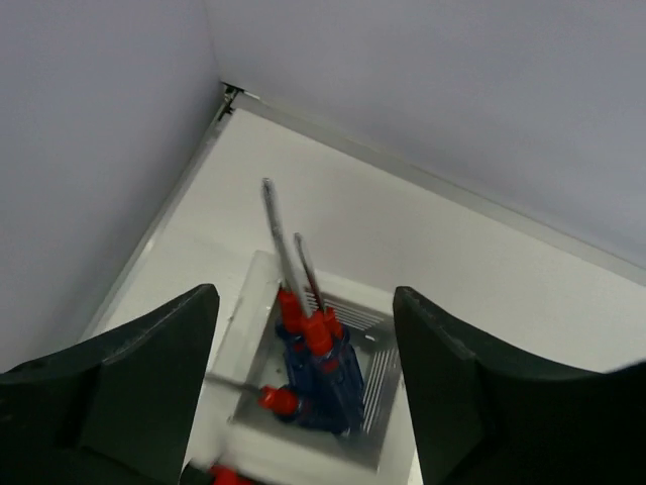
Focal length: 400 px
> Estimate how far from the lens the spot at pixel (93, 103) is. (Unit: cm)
The depth is 25.8cm.
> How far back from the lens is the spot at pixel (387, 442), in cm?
Around 18.2cm.
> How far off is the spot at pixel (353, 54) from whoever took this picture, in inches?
The depth is 11.5in.
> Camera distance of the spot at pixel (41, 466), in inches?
Somewhere near 2.4in.
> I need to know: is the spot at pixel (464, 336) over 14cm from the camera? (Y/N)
N
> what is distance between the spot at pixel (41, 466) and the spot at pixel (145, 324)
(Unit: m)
It comes to 0.043m.
